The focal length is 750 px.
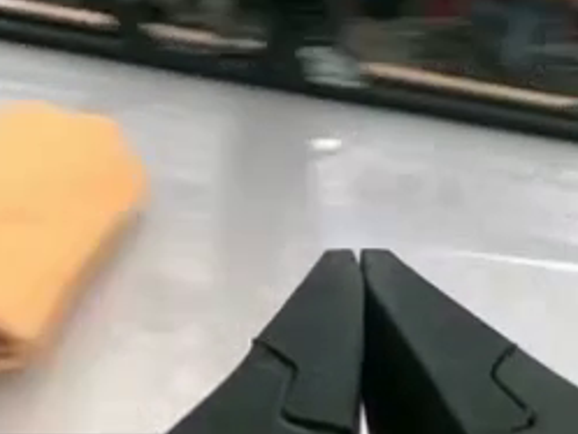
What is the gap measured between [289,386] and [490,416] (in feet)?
0.056

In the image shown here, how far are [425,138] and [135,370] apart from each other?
43.3cm

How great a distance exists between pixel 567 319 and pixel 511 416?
427mm

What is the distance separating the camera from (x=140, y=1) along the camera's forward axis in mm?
734

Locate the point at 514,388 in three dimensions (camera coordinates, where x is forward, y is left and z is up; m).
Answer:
(0.067, -0.020, -0.015)

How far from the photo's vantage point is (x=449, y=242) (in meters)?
0.520

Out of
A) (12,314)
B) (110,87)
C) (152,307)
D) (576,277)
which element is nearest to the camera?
(12,314)

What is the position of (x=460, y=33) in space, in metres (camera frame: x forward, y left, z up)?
(3.530, -0.821, 0.880)

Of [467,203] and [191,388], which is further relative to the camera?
[467,203]

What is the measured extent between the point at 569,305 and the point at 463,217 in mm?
114

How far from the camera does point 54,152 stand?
1.397 ft

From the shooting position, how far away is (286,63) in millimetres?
731

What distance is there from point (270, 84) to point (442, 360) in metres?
0.677

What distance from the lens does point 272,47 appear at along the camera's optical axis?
731mm

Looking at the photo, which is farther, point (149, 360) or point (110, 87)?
point (110, 87)

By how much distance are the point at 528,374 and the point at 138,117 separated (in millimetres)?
570

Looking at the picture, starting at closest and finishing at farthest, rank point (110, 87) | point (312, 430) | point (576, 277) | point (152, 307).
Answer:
point (312, 430) → point (152, 307) → point (576, 277) → point (110, 87)

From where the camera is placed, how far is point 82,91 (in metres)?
0.636

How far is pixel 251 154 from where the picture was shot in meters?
0.589

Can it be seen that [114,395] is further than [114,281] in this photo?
No

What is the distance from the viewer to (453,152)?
684 mm

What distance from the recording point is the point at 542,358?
417mm

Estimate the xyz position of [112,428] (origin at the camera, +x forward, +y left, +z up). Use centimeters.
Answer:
(31.2, 7.1, -8.5)
